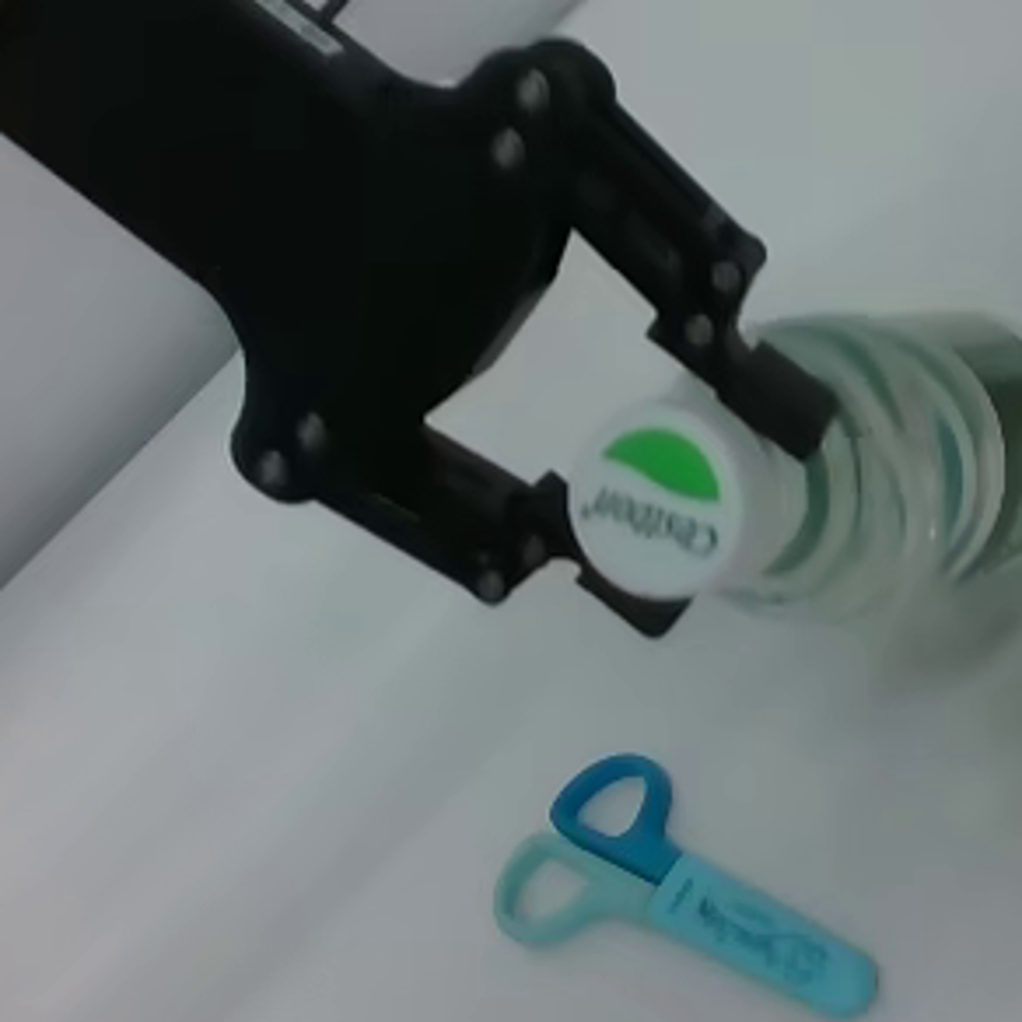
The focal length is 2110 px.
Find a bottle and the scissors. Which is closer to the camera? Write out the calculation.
Bottle: at (953, 463), depth: about 41.4 cm
Scissors: at (635, 873), depth: about 48.5 cm
Compare the depths: 41.4 < 48.5
Answer: bottle
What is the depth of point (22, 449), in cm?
85.5
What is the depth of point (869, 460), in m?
0.390
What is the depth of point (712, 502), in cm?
35.3
